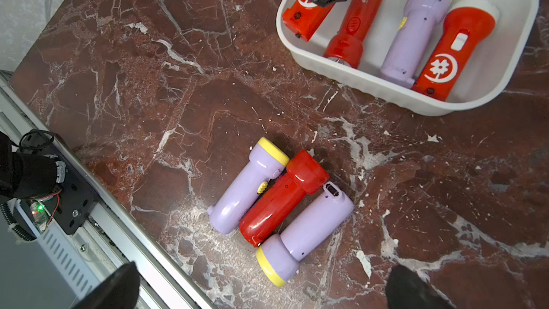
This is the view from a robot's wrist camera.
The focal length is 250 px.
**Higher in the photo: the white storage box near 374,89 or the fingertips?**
the white storage box near 374,89

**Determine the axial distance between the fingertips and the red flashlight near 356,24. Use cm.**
26.8 centimetres

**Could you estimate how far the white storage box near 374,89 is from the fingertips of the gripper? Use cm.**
25.6 centimetres

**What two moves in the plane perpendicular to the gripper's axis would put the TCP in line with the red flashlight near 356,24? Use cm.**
right: 11.5 centimetres, up: 6.1 centimetres

